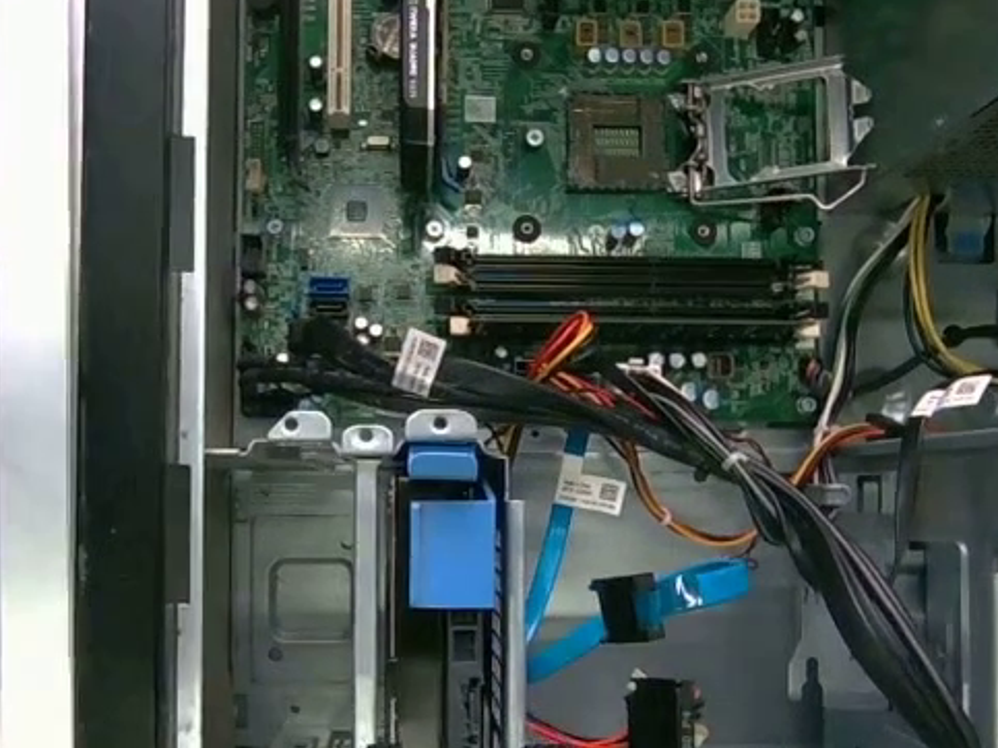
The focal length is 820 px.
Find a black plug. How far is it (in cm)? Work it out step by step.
Position in the image: (656, 734)
Edge pixels: (629, 734), (703, 734)
Size in pixels = 703 − 629 = 74 px
Actual size ≈ 1.7 cm
Distance = focal length × actual size / size in pixels = 820 × 1.7 / 74 = 18.8 cm
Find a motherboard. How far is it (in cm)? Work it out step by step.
Position in the image: (625, 170)
Edge pixels: (241, 187), (812, 194)
Size in pixels = √((812 − 241)² + (194 − 187)²) = 571 px
Actual size ≈ 23.2 cm
Distance = focal length × actual size / size in pixels = 820 × 23.2 / 571 = 33.3 cm
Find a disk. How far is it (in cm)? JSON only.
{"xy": [453, 676], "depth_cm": 20.4}
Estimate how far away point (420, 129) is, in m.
0.278
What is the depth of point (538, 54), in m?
0.346
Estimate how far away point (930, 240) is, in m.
0.357
